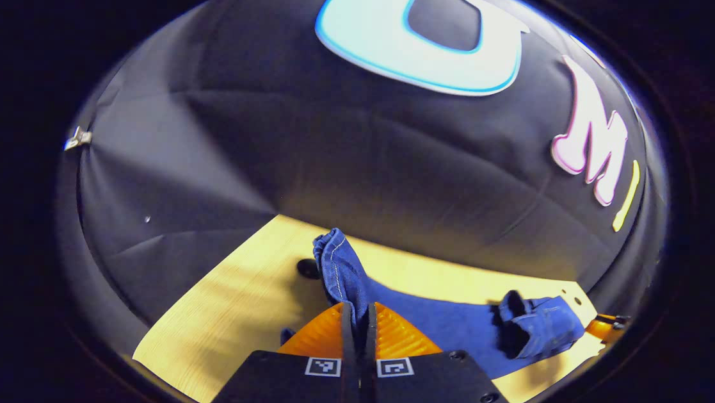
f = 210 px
Q: Can you tell me which is farther away, the point at (x=408, y=111) or the point at (x=506, y=234)?
A: The point at (x=506, y=234).
Q: What is the depth value of the point at (x=395, y=83)?
A: 20.3cm.
Q: Would you say the point at (x=443, y=98) lies more than 10cm from where the camera is? Answer yes or no.
A: Yes.
Q: Say whether the point at (x=442, y=150) is located less than 19cm from the camera that shot this. Answer yes or no.
A: No.
Q: Depth check: is the point at (x=274, y=177) in front of the point at (x=452, y=105) from the camera's point of view? Answer yes or no.
A: No.
Q: Give me the direct distance from the point at (x=443, y=98) to the point at (x=442, y=150).
A: 7.9cm.
